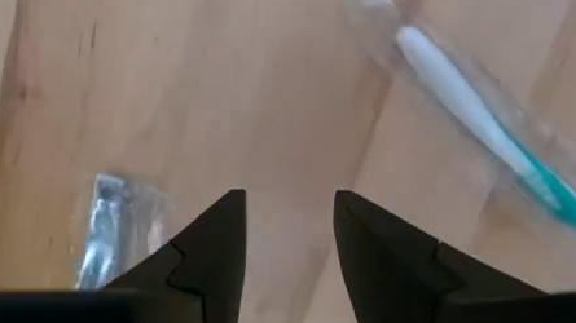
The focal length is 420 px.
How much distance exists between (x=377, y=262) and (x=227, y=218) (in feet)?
0.101

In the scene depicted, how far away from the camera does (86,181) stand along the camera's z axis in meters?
0.155

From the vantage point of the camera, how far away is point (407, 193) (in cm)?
15.6

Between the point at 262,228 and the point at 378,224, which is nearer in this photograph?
the point at 378,224

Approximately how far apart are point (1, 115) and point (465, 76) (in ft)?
0.558

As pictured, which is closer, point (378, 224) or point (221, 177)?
point (378, 224)

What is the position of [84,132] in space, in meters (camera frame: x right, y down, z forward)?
(-0.077, -0.011, 0.152)

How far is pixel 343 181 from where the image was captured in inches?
6.11

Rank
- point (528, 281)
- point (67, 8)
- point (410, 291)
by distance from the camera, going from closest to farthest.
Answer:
point (410, 291), point (67, 8), point (528, 281)

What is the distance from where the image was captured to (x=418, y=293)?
0.066 meters

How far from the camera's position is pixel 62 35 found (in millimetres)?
144

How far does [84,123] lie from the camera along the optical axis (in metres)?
0.151

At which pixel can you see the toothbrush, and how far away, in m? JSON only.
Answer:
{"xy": [491, 136], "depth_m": 0.145}

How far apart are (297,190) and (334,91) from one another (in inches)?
1.52

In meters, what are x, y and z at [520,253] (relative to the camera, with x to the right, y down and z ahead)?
(0.084, 0.033, 0.161)

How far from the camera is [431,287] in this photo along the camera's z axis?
0.062 m

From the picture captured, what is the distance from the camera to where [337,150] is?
15.3 cm

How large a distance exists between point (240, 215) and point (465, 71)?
0.328 feet
